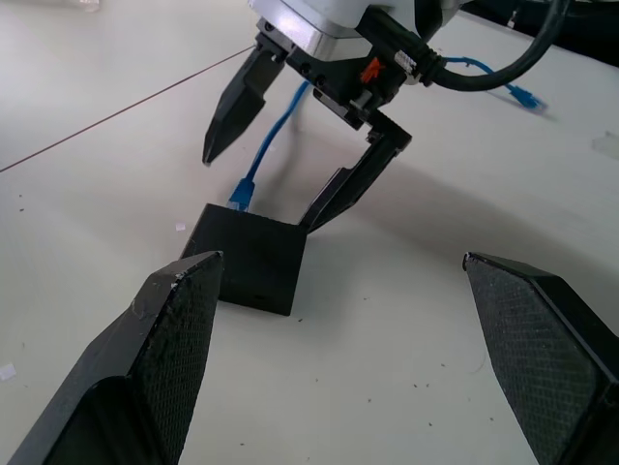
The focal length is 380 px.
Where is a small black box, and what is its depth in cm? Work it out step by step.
Position in the image: (263, 249)
Edges: (186, 244), (298, 272)
Apparent span = sqrt((298 - 186)^2 + (272 - 244)^2) = 115 px
True span ≈ 5.6 cm
Depth = focal length * true span / apparent span = 380 * 5.6 / 115 = 18.5 cm
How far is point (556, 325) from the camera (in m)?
0.07
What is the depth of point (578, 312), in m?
0.07
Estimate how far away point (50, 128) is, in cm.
25.0
